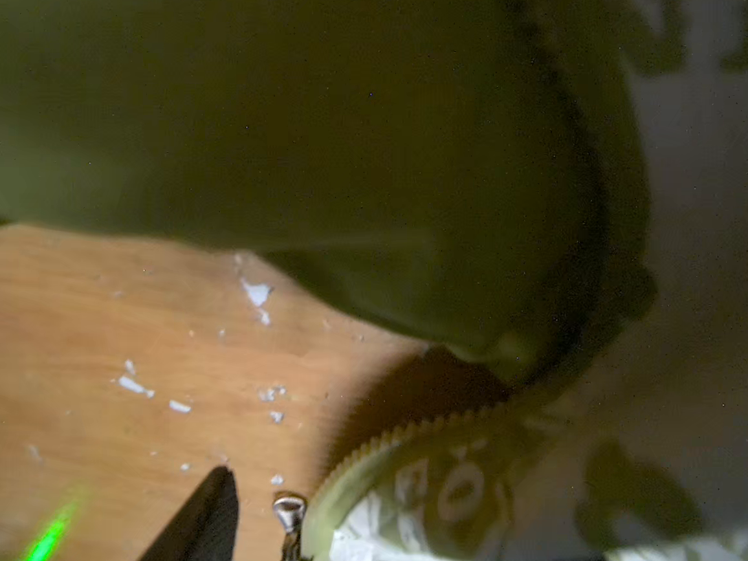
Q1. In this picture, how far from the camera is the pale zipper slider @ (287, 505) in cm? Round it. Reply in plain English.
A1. That's 15cm.

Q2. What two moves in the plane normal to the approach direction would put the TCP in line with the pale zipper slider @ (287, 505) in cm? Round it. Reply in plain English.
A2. Correction is 2cm left and 6cm down.

